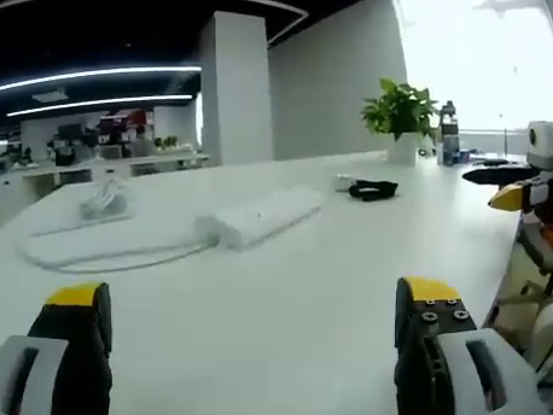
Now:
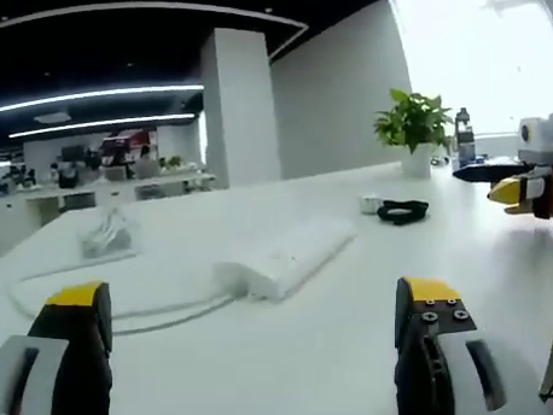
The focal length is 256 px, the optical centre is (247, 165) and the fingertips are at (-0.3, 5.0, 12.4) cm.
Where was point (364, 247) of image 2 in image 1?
[329, 216]
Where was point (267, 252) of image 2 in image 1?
[238, 211]
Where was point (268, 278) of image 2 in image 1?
[235, 230]
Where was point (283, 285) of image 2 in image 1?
[247, 237]
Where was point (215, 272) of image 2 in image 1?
[194, 225]
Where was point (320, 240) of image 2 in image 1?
[289, 206]
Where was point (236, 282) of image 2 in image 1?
[210, 233]
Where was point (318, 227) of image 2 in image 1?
[290, 197]
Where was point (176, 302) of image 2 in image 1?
[159, 246]
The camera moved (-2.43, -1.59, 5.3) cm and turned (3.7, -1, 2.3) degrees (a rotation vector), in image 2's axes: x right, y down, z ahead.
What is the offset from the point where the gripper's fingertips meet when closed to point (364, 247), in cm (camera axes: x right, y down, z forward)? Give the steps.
In image 1: (329, 216)
Lens distortion: too large to triangulate
Depth by eye ≈ 31.2 cm
Right of the camera ≈ 16.0 cm
Down from the camera ≈ 11.3 cm
From the fingertips = (right, down, depth) - fingertips = (16.0, 11.3, 31.2) - (-0.3, 5.0, 12.4) = (16.3, 6.3, 18.8) cm
Between the fingers? no
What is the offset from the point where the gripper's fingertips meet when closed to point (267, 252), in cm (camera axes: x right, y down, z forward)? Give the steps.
In image 1: (238, 211)
Lens distortion: too large to triangulate
Depth by eye ≈ 28.3 cm
Right of the camera ≈ 2.3 cm
Down from the camera ≈ 10.1 cm
From the fingertips = (right, down, depth) - fingertips = (2.3, 10.1, 28.3) - (-0.3, 5.0, 12.4) = (2.6, 5.1, 15.9) cm
Between the fingers? no
